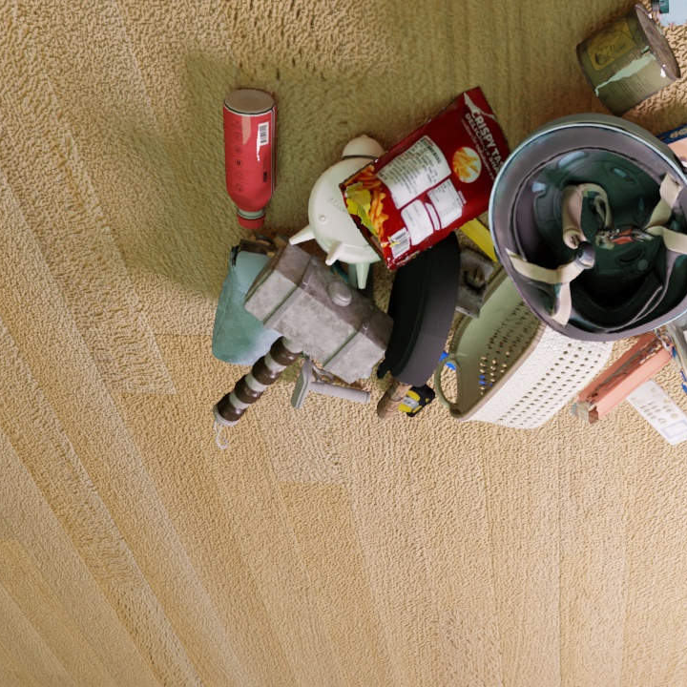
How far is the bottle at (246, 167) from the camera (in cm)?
109.2
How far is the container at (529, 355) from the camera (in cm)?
115.1
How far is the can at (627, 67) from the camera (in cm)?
91.9
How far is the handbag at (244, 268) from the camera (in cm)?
120.4
